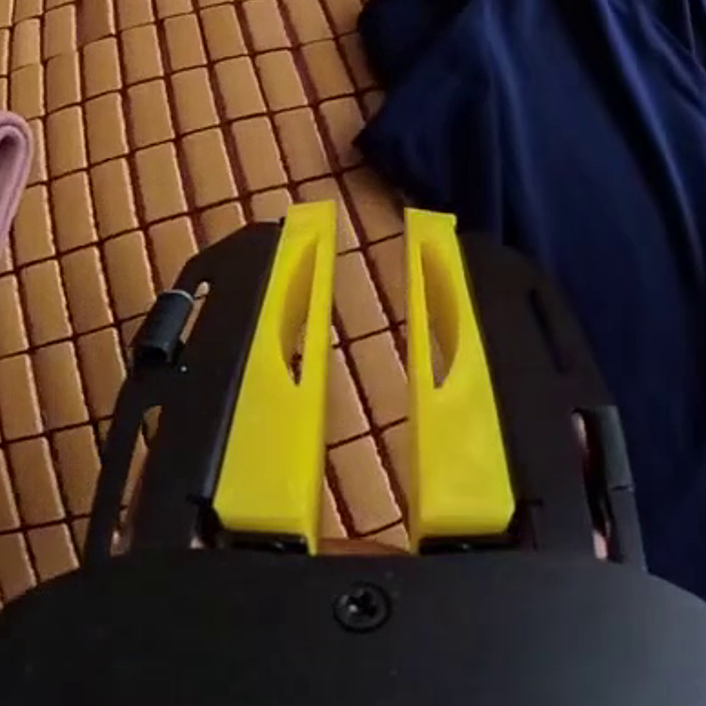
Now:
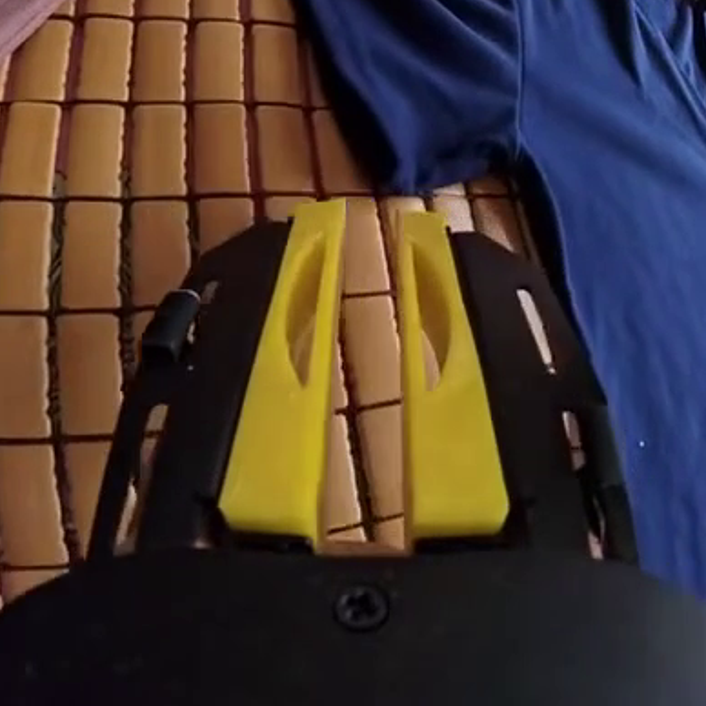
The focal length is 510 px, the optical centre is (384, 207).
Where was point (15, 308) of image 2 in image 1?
[49, 516]
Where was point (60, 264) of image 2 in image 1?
[68, 480]
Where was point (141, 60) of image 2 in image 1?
[75, 293]
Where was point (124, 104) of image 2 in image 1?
[74, 338]
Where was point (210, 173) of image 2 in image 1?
hidden
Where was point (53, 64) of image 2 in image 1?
[14, 317]
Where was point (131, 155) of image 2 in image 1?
[91, 381]
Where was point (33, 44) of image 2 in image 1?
out of view
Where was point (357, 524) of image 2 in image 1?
hidden
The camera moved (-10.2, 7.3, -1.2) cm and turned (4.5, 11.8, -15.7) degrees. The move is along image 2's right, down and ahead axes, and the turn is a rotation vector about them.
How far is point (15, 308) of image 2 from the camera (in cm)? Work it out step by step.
Match in image 1: (49, 516)
Lens distortion: too large to triangulate
Depth ≈ 14.9 cm
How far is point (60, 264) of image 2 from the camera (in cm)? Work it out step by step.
Match in image 1: (68, 480)
Lens distortion: too large to triangulate
Depth ≈ 16.1 cm
